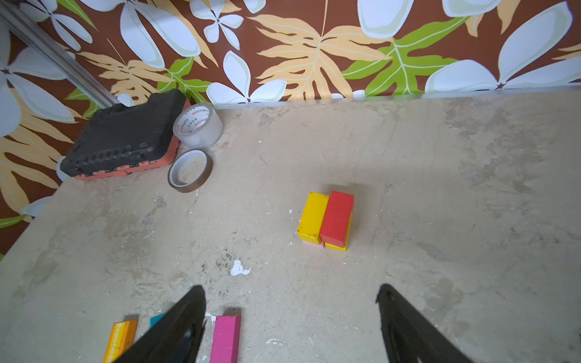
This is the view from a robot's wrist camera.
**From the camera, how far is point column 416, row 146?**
32.8 centimeters.

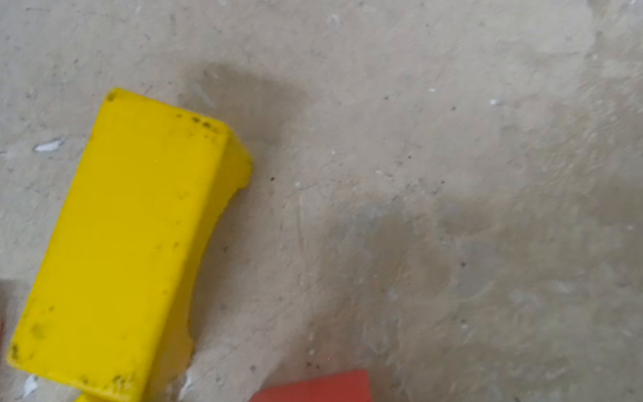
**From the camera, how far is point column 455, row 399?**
11.6 centimeters.

